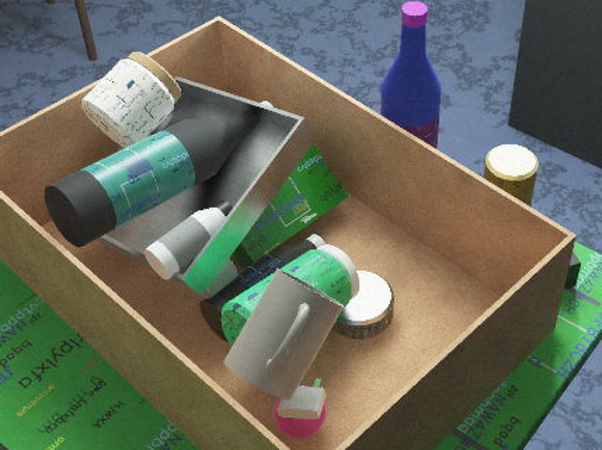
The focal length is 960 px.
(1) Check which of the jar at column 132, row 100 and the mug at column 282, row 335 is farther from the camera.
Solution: the jar
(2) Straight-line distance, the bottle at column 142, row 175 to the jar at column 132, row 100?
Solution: approximately 0.136 m
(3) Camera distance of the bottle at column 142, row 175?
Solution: approximately 1.093 m
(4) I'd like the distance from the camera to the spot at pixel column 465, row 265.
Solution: approximately 1.209 m
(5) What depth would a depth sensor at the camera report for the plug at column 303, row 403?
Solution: approximately 1.008 m
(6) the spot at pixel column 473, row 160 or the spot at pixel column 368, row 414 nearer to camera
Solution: the spot at pixel column 368, row 414
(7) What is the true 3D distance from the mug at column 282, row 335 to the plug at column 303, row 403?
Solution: approximately 0.098 m
